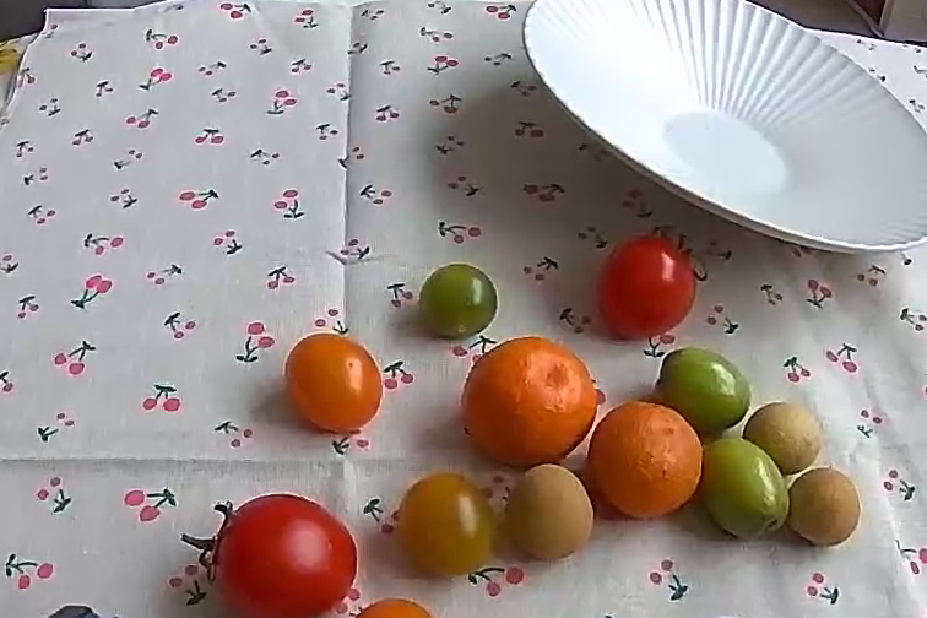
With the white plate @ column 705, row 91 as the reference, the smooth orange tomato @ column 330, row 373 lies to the left in the picture.
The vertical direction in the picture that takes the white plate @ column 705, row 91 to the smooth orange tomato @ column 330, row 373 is down.
